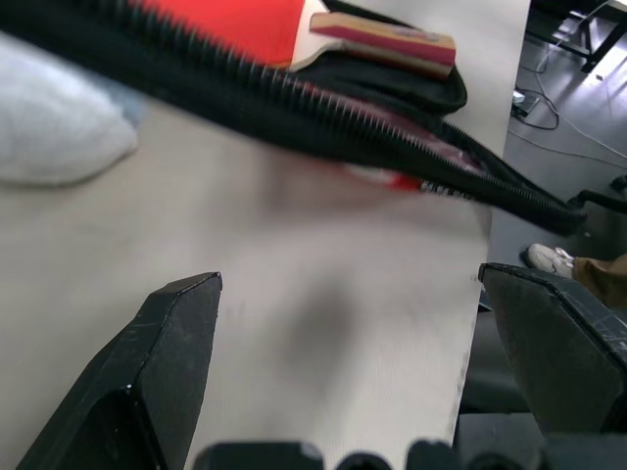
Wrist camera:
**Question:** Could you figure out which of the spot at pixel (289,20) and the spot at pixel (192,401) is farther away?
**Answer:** spot at pixel (289,20)

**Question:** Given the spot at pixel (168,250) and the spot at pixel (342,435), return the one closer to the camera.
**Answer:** spot at pixel (342,435)

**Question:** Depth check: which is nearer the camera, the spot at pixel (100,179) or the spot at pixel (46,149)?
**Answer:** spot at pixel (46,149)

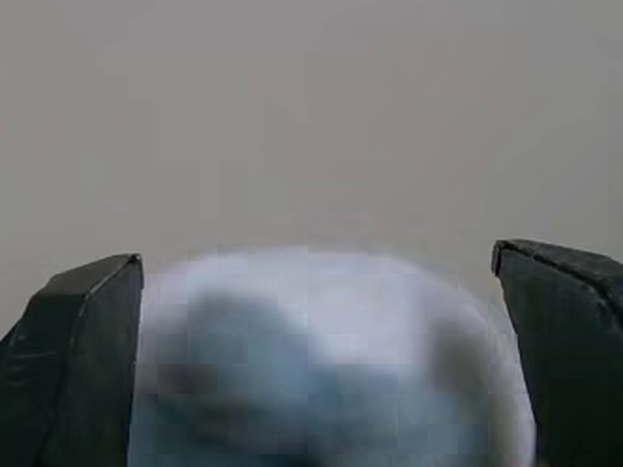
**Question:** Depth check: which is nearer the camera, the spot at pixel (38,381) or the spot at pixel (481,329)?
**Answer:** spot at pixel (38,381)

